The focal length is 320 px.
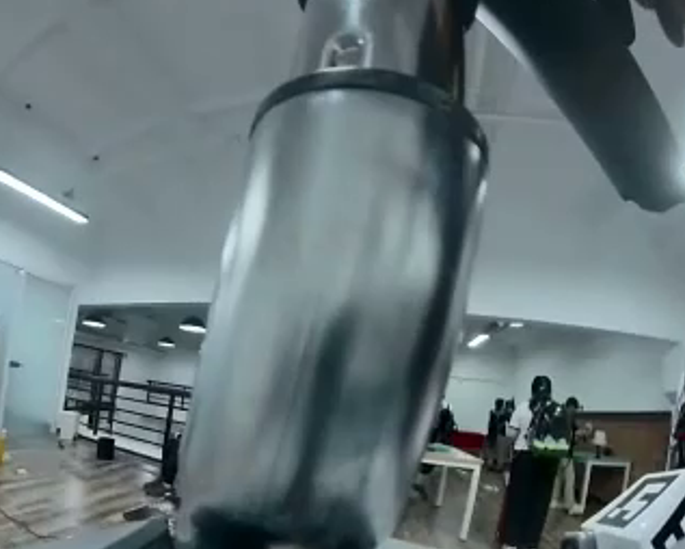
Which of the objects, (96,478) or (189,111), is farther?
(189,111)

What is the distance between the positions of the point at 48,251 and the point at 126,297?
139.0 cm

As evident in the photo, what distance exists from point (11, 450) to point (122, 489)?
1681 mm

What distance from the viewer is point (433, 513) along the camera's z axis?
3.094 m

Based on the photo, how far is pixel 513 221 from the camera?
378.9 centimetres

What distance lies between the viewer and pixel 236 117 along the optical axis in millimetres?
3278

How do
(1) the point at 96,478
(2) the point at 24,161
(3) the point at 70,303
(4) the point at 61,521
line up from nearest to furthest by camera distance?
(4) the point at 61,521 → (1) the point at 96,478 → (2) the point at 24,161 → (3) the point at 70,303

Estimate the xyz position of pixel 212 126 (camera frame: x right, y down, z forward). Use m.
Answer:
(-1.270, -1.655, 3.340)

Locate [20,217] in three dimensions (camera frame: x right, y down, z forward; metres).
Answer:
(-4.093, -1.090, 3.074)

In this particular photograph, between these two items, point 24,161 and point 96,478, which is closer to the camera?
point 96,478

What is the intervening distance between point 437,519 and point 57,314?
5.725 meters

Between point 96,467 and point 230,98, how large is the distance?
13.489ft

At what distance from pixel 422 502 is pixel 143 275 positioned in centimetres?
481.0

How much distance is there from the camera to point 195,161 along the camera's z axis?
3745 millimetres

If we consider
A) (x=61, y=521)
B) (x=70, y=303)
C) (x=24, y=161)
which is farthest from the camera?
(x=70, y=303)

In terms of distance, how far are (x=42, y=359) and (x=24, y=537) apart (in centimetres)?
345.2

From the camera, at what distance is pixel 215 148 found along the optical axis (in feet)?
11.878

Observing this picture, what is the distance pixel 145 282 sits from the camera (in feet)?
13.307

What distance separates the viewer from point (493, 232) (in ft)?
12.350

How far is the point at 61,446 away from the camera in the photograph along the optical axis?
267.4cm

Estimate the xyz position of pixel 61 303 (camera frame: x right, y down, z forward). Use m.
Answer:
(-4.118, 0.213, 3.715)

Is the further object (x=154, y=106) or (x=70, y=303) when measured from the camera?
(x=70, y=303)

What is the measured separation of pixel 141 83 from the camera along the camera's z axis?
2660mm
